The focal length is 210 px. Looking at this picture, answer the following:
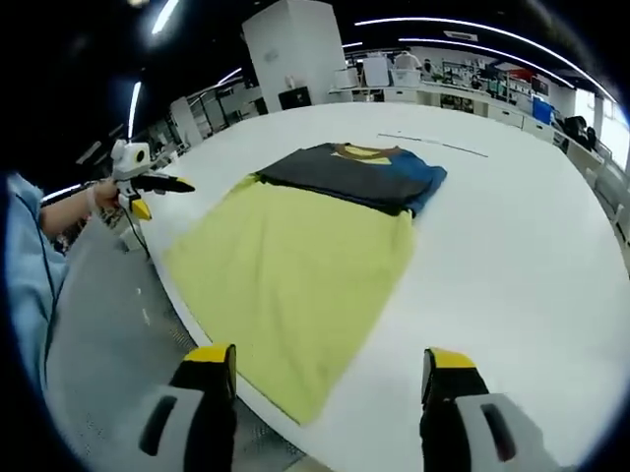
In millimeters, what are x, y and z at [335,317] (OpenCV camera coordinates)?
(7, 54, 169)

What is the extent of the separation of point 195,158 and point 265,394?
1.12 meters

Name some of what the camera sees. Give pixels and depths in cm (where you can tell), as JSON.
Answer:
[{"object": "white pillar", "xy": [290, 49]}, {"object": "table", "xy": [522, 256]}, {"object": "strip", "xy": [464, 149], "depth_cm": 35.3}]

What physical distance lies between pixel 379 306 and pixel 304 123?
794mm

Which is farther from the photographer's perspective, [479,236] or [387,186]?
[387,186]

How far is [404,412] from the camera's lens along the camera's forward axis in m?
0.10

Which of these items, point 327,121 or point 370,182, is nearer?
point 370,182

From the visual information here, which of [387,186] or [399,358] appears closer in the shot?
[399,358]

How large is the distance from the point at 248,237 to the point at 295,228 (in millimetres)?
69

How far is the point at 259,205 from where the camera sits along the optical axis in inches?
12.62

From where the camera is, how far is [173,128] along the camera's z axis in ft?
11.81

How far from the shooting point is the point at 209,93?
361.8 cm

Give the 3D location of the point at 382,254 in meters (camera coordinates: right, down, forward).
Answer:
(0.056, 0.002, 0.204)

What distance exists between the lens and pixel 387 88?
5.457 feet

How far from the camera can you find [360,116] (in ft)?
2.14

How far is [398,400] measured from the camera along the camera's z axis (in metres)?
0.11

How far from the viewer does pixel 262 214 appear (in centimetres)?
29.6
